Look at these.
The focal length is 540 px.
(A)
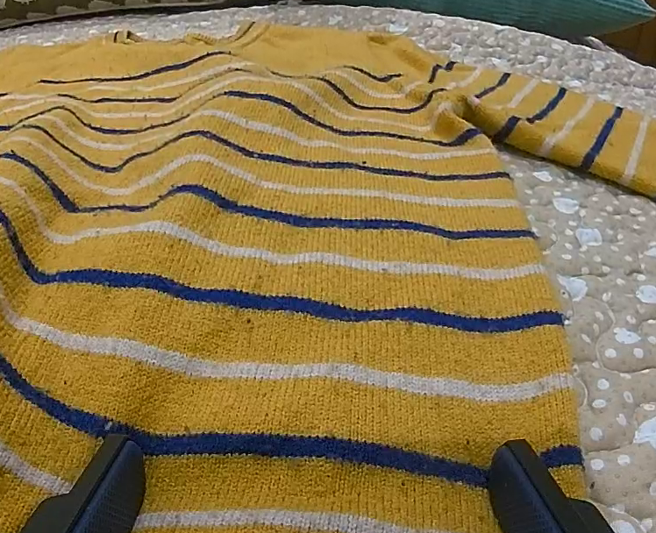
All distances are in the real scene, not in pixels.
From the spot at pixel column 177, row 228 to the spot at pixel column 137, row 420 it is 0.06 metres.
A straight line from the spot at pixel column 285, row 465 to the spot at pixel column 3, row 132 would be 0.25 metres long.
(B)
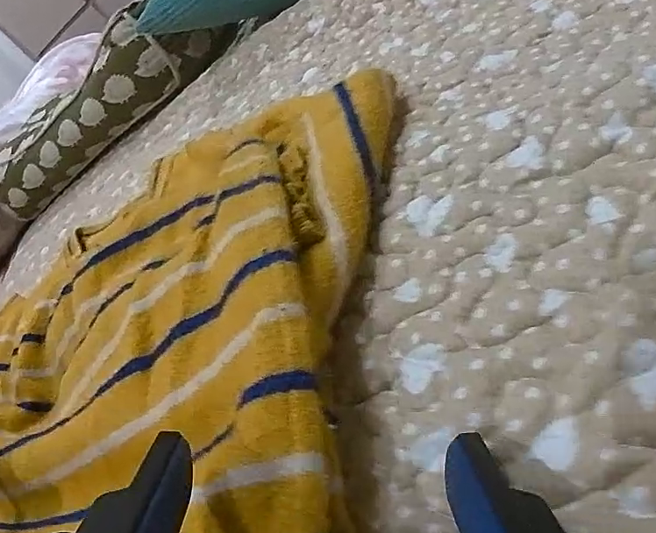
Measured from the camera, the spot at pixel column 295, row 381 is 0.12 metres away.
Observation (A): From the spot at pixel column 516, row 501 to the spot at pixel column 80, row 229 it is 0.15 metres.
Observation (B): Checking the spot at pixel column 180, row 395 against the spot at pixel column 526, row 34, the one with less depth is the spot at pixel column 180, row 395.
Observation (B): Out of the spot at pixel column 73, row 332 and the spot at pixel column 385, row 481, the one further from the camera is the spot at pixel column 73, row 332.
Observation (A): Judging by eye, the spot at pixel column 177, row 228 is 0.16 metres from the camera.
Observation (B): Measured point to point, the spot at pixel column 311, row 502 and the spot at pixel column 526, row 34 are 0.21 metres apart.
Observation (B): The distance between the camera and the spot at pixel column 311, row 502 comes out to 0.11 metres.
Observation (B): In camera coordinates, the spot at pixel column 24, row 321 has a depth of 0.30 metres.
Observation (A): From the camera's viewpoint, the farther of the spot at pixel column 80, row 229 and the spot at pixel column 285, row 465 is the spot at pixel column 80, row 229.
